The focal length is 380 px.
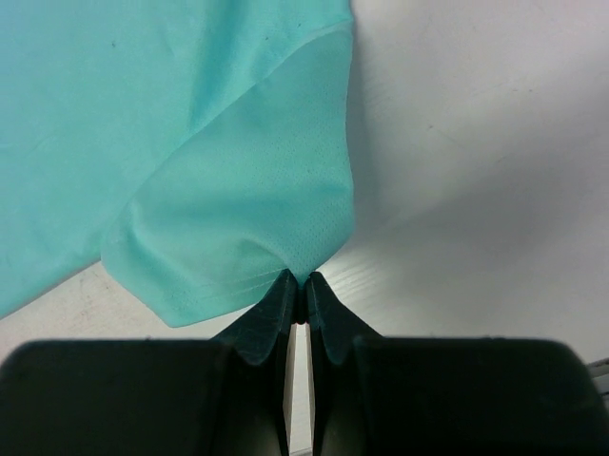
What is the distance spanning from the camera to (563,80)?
0.165 meters

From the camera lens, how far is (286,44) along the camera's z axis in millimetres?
181

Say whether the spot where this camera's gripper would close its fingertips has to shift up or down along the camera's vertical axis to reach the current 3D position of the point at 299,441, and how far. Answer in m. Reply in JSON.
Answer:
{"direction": "down", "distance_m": 0.118}

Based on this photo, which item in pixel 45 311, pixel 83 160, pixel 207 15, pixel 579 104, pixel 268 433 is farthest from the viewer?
pixel 45 311

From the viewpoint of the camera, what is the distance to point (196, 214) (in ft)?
0.591

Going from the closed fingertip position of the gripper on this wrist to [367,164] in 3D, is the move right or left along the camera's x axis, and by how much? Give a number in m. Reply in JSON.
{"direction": "right", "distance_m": 0.036}

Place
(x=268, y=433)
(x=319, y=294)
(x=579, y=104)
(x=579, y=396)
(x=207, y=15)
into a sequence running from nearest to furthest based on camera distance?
(x=579, y=396) → (x=268, y=433) → (x=319, y=294) → (x=579, y=104) → (x=207, y=15)

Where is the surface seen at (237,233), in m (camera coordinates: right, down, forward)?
(-0.029, 0.003, 0.169)

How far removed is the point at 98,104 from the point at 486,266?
0.233 metres

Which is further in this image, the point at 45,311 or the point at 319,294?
the point at 45,311

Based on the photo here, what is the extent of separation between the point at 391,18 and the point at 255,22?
66mm

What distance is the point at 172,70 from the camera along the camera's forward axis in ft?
0.661

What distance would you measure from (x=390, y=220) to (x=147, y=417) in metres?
0.176

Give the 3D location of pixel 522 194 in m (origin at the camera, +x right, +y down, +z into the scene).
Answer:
(0.106, -0.016, 0.178)

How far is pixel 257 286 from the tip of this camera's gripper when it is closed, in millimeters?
29

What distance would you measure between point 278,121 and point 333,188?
4.2 centimetres

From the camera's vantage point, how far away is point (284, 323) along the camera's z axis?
91mm

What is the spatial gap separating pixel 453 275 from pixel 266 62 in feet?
0.473

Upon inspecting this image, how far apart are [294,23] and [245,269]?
0.394ft

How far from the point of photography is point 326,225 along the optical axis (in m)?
0.152

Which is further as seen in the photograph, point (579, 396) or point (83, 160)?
point (83, 160)

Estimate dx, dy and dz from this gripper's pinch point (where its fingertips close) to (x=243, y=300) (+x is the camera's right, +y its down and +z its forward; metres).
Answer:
(-0.025, 0.016, 0.029)

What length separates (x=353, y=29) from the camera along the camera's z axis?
0.180 metres

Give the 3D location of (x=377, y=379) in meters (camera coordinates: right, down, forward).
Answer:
(0.006, 0.013, 0.032)

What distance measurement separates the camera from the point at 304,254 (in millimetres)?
150

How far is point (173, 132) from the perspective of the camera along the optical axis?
209mm
